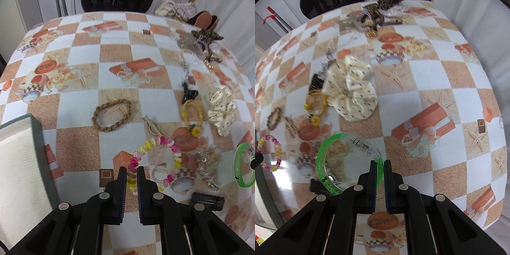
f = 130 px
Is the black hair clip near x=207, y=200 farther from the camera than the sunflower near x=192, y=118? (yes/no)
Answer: No
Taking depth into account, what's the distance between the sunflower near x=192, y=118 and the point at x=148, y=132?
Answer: I get 91 mm.
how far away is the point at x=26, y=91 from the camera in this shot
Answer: Depth: 194 mm.
